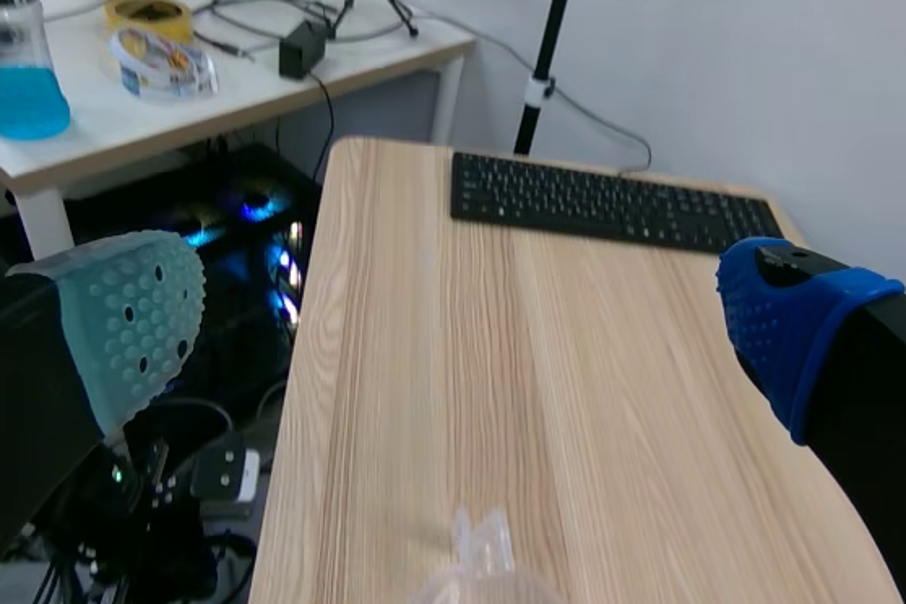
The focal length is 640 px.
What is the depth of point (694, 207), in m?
0.78
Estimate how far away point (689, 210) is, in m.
0.77
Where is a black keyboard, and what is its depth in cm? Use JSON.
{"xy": [499, 192], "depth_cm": 71.4}
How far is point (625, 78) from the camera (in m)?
0.93
